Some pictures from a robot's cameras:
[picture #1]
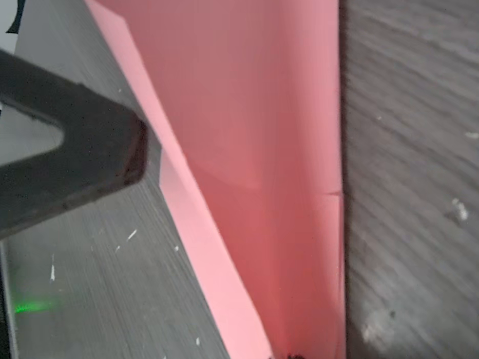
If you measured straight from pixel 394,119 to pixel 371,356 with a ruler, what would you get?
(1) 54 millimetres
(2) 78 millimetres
(1)
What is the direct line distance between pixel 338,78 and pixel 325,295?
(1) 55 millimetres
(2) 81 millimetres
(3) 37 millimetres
(1)
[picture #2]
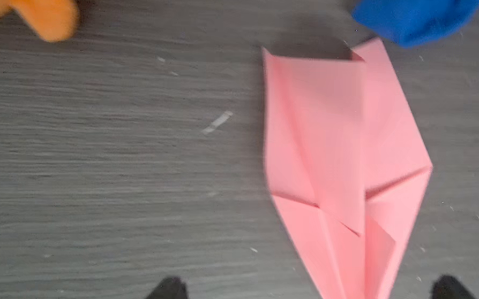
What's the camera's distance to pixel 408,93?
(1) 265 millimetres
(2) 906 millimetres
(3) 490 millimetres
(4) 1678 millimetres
(1)
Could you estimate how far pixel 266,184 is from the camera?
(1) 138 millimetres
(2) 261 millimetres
(2)
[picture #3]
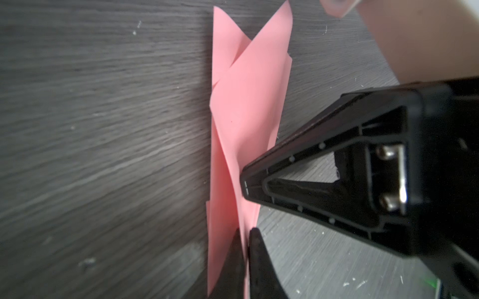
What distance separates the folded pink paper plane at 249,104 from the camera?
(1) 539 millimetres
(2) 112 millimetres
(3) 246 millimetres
(2)
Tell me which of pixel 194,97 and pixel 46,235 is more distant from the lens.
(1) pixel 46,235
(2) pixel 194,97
(2)
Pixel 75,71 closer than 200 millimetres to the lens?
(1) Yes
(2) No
(1)
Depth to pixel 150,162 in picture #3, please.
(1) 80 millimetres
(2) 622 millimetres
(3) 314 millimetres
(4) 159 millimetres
(1)
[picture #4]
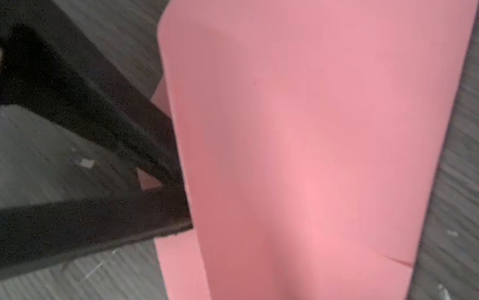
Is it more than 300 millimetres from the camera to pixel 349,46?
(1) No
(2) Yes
(1)
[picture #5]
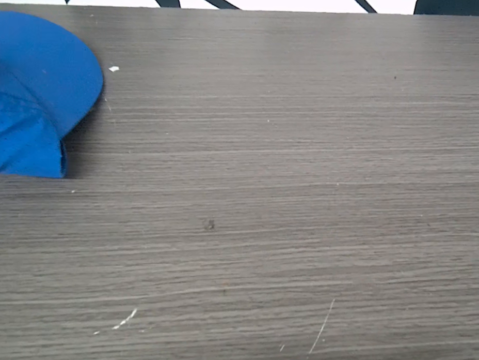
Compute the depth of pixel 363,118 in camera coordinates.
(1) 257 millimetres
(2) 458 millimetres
(1)
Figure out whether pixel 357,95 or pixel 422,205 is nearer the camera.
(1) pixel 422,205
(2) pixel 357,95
(1)
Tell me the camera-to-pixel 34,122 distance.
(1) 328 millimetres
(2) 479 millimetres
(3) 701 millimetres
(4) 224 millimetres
(4)
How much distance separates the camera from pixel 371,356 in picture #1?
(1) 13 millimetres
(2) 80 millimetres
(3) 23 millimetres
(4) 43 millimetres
(2)
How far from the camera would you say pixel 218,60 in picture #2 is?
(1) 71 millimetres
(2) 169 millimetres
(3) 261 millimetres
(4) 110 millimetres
(3)
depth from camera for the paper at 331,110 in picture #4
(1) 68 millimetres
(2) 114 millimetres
(2)
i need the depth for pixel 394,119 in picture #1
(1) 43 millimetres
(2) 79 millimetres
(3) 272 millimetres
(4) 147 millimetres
(2)
